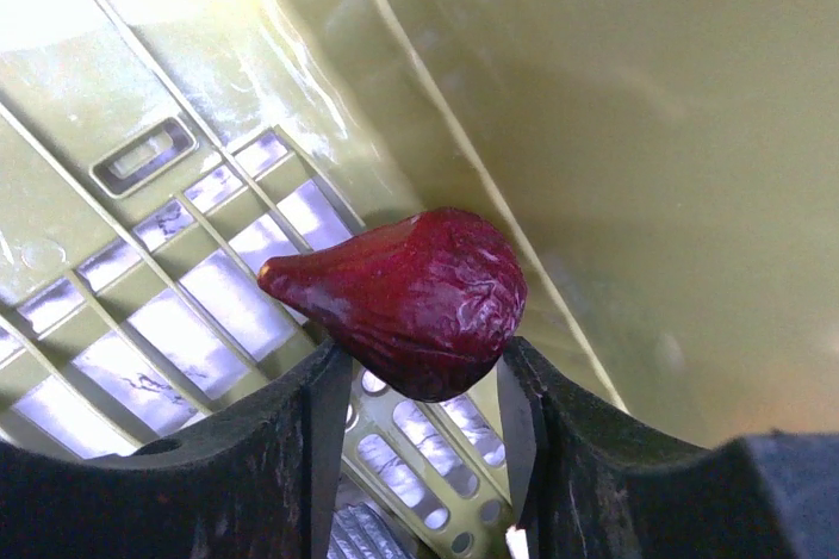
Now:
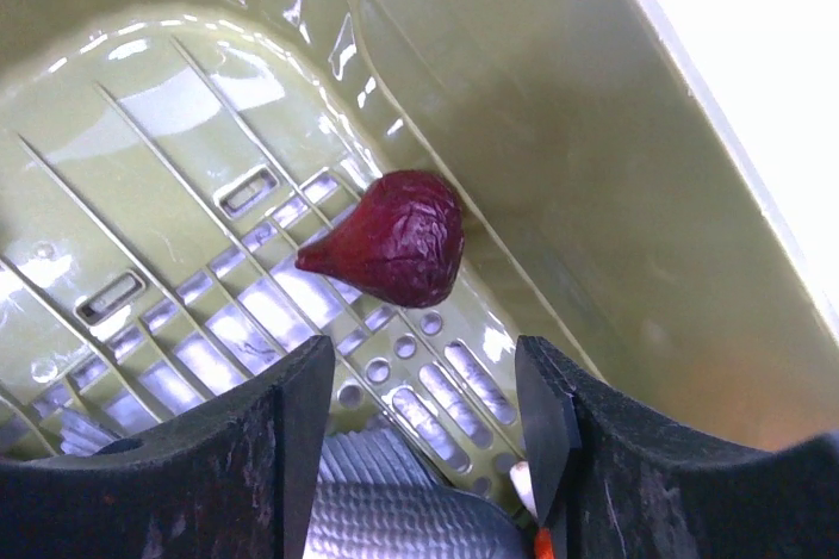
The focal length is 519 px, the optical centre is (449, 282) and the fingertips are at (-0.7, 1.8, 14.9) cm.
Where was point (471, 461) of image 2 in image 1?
[450, 514]
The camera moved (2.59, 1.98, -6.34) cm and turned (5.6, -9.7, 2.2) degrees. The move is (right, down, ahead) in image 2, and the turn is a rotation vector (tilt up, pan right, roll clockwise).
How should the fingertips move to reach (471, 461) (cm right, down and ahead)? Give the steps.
In image 1: (450, 514)
Lens distortion: small
Corrected for the turn = (450, 514) rotated by (-5.6, 9.7, -2.2) degrees = (552, 581)
Disparity in y = 581 - 461 = 120 px
Pixels from centre = 581 - 282 = 299 px
Depth = (focal length * move down - pixels from centre * move ahead) / disparity = (519 * 1.98 - 299 * (-6.34)) / 120 = (1027.62 - (-1895.66)) / 120 = 2923.28 / 120 = 24.4 cm
Right of the camera = (x - centre x) * depth / focal length = (471 - 449) * 24.4 / 519 = 1.0 cm
Down from the camera = (y - centre y) * depth / focal length = (461 - 282) * 24.4 / 519 = 8.4 cm
From the fingertips = (right, down, depth) - fingertips = (1.0, 8.4, 24.4) - (-0.7, 1.8, 14.9) = (1.7, 6.6, 9.5) cm
Between the fingers? no
